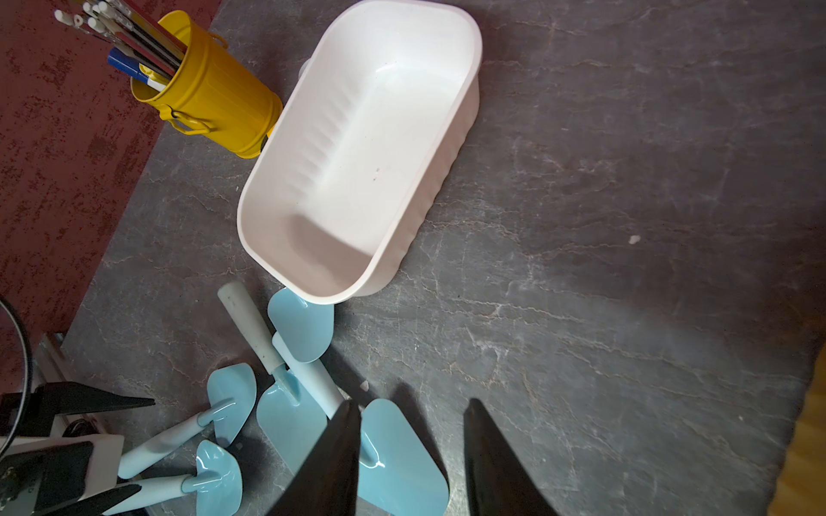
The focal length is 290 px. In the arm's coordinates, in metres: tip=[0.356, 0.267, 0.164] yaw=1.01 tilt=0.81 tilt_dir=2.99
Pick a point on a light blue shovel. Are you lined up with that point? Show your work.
Light blue shovel: at (402, 484)
Spot straight below the gripper: (482, 371)
Gap right in the image ≈ -0.061 m
Gap up in the image ≈ -0.077 m
Image right, in the arm's axes = (cos(yaw), sin(yaw)) = (cos(1.01), sin(1.01)) = (0.532, 0.847)
Image up, in the arm's axes = (-sin(yaw), cos(yaw)) = (-0.847, 0.532)
Move = gap right × image right + gap up × image up = -0.061 × (0.532, 0.847) + (-0.077) × (-0.847, 0.532) = (0.033, -0.093) m
New position = tip + move = (0.356, 0.267) + (0.033, -0.093) = (0.389, 0.174) m
Distance to move = √(0.033² + (-0.093)²) = 0.099 m
Lined up (within 0.02 m)? 0.099 ≥ 0.02, so no
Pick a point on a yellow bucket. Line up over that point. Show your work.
Yellow bucket: at (213, 97)
Spot straight below the gripper: (482, 371)
Gap right in the image ≈ -0.244 m
Gap up in the image ≈ 0.245 m
Image right, in the arm's axes = (cos(yaw), sin(yaw)) = (cos(1.01), sin(1.01)) = (0.532, 0.847)
Image up, in the arm's axes = (-sin(yaw), cos(yaw)) = (-0.847, 0.532)
Move = gap right × image right + gap up × image up = -0.244 × (0.532, 0.847) + 0.245 × (-0.847, 0.532) = (-0.337, -0.076) m
New position = tip + move = (0.356, 0.267) + (-0.337, -0.076) = (0.019, 0.191) m
Distance to move = √((-0.337)² + (-0.076)²) = 0.345 m
Already lined up (within 0.02 m)? 0.345 ≥ 0.02, so no
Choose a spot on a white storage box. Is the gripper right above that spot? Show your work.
White storage box: at (377, 119)
Spot straight below the gripper: (482, 371)
Gap right in the image ≈ -0.097 m
Gap up in the image ≈ 0.237 m
Image right, in the arm's axes = (cos(yaw), sin(yaw)) = (cos(1.01), sin(1.01)) = (0.532, 0.847)
Image up, in the arm's axes = (-sin(yaw), cos(yaw)) = (-0.847, 0.532)
Move = gap right × image right + gap up × image up = -0.097 × (0.532, 0.847) + 0.237 × (-0.847, 0.532) = (-0.252, 0.044) m
New position = tip + move = (0.356, 0.267) + (-0.252, 0.044) = (0.104, 0.311) m
Distance to move = √((-0.252)² + 0.044²) = 0.256 m
Lined up (within 0.02 m)? 0.256 ≥ 0.02, so no
